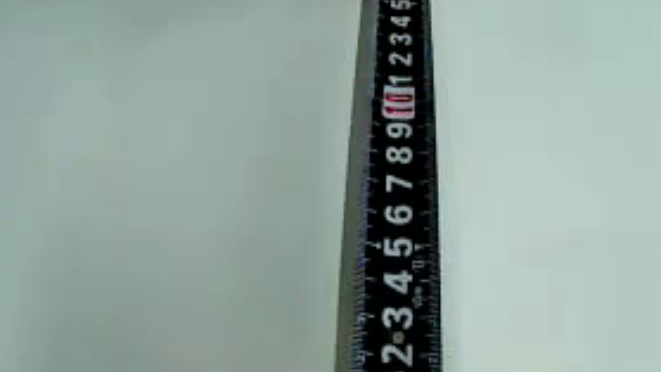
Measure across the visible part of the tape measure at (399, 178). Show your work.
Physical size: about 2.2 cm
Endpoints: (363, 178), (437, 178)
Apparent size = 437 - 363 = 74 px
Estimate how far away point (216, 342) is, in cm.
13.2
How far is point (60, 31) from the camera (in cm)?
18.6
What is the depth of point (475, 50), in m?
0.191
